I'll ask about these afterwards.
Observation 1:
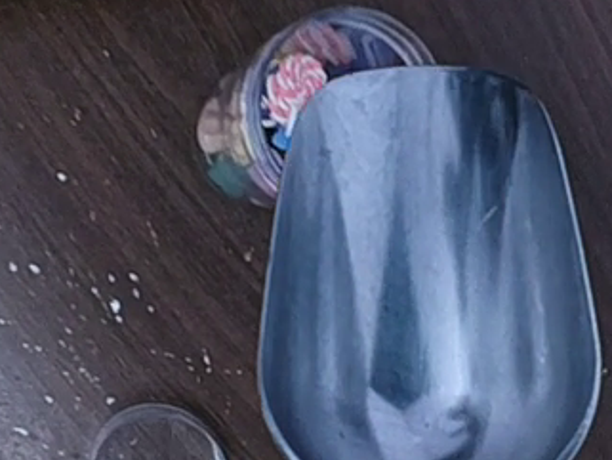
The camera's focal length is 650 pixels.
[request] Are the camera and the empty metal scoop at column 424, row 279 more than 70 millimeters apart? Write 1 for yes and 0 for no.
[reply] 1
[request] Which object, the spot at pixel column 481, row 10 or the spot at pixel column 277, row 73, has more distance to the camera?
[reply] spot at pixel column 481, row 10
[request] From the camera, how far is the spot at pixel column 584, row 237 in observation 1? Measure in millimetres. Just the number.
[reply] 367
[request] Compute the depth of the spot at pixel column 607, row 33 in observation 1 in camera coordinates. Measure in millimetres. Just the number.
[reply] 365
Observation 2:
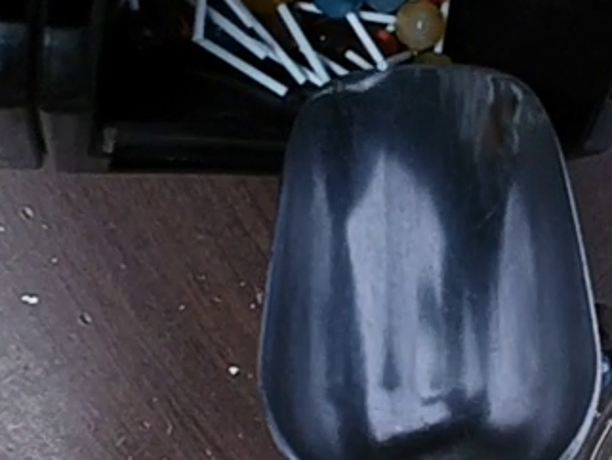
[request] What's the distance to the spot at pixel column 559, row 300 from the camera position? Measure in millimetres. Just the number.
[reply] 102
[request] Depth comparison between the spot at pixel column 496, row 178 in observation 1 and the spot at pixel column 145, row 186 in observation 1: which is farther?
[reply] spot at pixel column 145, row 186 in observation 1
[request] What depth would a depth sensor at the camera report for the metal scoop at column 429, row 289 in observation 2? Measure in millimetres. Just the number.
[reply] 103
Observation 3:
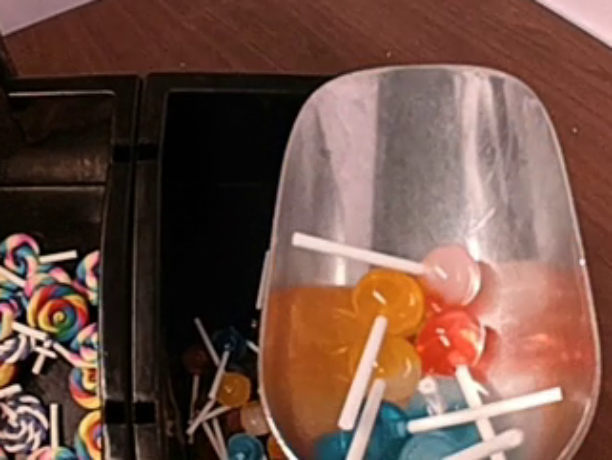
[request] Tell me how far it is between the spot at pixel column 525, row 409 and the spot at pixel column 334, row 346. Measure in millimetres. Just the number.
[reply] 35
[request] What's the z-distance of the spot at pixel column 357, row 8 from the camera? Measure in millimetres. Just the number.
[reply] 549
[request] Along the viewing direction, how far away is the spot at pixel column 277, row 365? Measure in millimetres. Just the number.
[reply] 107
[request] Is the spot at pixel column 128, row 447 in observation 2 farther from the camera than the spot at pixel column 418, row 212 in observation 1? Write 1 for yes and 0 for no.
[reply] 1
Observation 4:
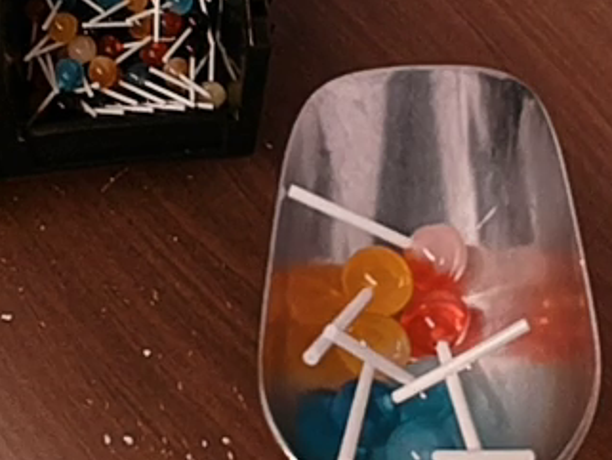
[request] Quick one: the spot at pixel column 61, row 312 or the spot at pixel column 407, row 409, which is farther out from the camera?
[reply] spot at pixel column 61, row 312
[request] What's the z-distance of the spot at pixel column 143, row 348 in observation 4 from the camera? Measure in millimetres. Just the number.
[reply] 298
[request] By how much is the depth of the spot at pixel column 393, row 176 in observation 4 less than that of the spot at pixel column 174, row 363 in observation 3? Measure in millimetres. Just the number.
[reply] 121
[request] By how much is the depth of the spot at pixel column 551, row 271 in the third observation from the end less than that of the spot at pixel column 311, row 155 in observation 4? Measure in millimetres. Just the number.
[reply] 28
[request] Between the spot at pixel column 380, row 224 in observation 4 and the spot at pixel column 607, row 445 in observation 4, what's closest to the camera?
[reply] spot at pixel column 380, row 224 in observation 4
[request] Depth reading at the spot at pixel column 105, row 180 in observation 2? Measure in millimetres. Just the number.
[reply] 193
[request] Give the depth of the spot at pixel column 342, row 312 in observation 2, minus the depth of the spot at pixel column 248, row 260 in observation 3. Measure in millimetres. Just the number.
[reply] -176
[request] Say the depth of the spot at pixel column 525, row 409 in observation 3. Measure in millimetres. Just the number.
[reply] 101
